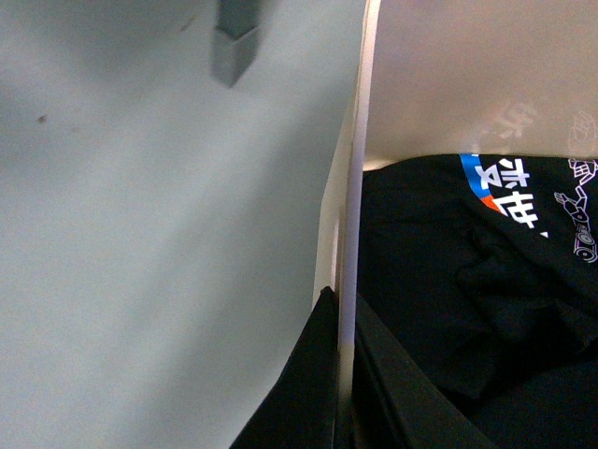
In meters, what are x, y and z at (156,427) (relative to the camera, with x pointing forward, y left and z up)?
(0.329, 0.127, -0.175)

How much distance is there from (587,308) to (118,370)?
14.77 inches

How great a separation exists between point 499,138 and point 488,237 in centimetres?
6.7

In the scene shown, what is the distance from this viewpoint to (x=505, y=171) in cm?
26.3

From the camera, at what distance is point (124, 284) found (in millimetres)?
356

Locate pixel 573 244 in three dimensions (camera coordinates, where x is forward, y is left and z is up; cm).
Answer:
(25.1, -18.6, -1.0)

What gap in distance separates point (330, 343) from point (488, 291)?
21.4cm

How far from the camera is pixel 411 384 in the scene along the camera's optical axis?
0.066m

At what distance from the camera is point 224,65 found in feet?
1.333

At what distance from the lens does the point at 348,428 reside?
0.244ft

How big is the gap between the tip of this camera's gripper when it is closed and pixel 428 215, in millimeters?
181

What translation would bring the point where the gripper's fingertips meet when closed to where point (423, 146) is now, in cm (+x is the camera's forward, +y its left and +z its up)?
(15.0, -7.4, 7.5)

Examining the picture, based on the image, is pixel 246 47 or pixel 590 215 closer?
pixel 590 215

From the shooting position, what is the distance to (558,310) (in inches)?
9.44

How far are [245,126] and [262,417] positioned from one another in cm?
36.5

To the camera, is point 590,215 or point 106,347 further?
point 106,347

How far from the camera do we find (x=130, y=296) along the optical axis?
0.354m

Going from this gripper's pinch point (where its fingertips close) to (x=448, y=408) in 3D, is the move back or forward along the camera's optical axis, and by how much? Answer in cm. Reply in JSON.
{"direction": "back", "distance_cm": 4.0}

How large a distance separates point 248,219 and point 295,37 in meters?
0.212

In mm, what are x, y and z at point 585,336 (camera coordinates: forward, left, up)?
(236, -183, -68)

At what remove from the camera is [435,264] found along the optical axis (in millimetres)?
255

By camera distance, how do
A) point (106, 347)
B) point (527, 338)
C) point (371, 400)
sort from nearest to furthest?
point (371, 400) < point (527, 338) < point (106, 347)

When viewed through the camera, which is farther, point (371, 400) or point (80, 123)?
point (80, 123)

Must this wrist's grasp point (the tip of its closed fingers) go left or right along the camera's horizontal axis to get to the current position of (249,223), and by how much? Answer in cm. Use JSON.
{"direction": "left", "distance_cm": 6.0}

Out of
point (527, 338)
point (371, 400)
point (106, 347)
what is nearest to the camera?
point (371, 400)

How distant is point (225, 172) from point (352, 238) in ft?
1.056

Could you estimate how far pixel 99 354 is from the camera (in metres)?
0.342
